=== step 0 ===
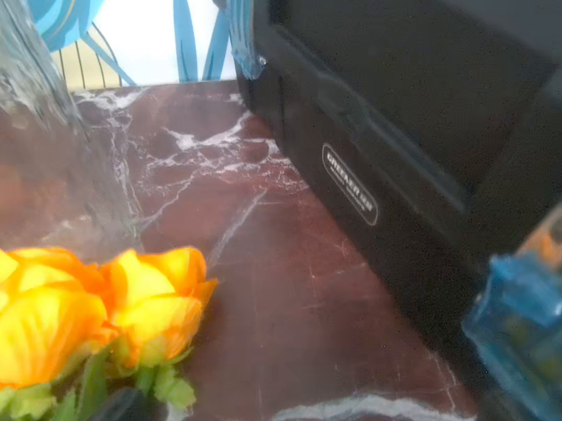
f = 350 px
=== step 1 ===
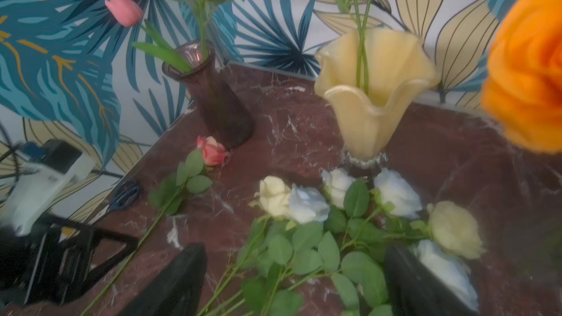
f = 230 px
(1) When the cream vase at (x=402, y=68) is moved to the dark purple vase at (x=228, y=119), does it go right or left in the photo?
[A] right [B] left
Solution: B
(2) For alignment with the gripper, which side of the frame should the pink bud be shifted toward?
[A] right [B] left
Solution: A
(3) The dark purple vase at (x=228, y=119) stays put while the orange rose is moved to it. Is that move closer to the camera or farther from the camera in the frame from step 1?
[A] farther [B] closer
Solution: A
